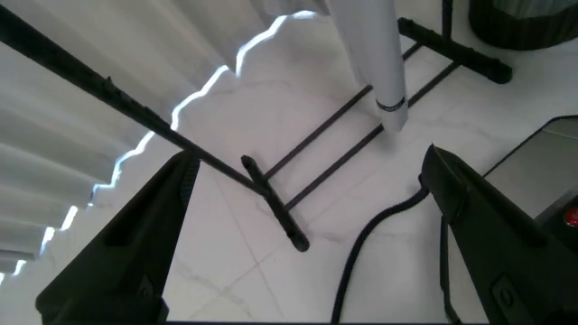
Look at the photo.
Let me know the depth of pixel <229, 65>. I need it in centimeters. 123.7 cm.
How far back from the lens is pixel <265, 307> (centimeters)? 80.4 cm.
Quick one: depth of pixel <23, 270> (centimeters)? 135.7 cm.
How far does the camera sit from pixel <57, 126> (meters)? 1.111 m.
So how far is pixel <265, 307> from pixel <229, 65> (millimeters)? 943 mm.
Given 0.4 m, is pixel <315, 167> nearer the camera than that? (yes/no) No.
